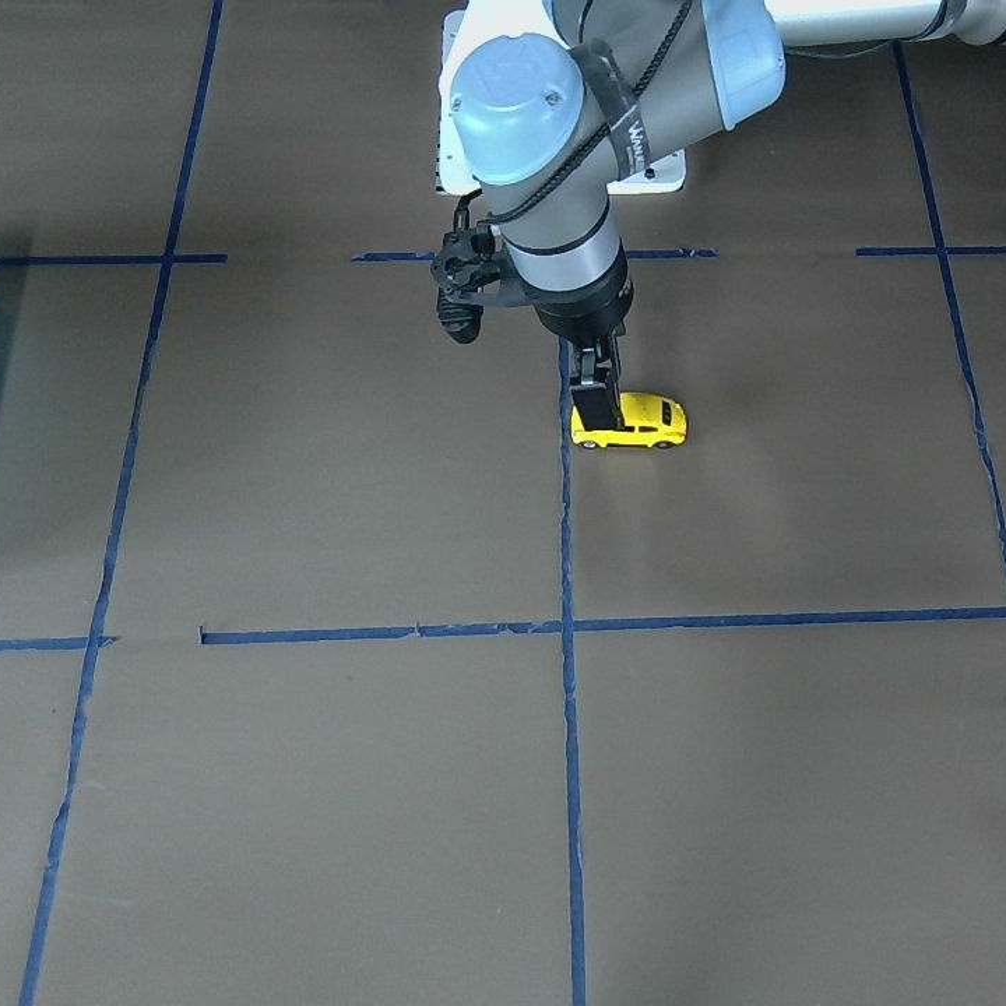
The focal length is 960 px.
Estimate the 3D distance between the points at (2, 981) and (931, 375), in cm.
93.1
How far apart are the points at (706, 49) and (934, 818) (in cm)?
59.7
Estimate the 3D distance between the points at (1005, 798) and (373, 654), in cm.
53.6
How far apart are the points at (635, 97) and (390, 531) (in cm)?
45.4
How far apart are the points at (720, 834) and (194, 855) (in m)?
0.410
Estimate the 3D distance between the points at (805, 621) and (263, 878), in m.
0.485
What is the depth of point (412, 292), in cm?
96.5
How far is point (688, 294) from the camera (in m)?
0.978
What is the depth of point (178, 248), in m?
0.974
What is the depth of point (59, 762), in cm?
77.1
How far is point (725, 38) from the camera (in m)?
0.549
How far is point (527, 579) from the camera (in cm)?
84.9
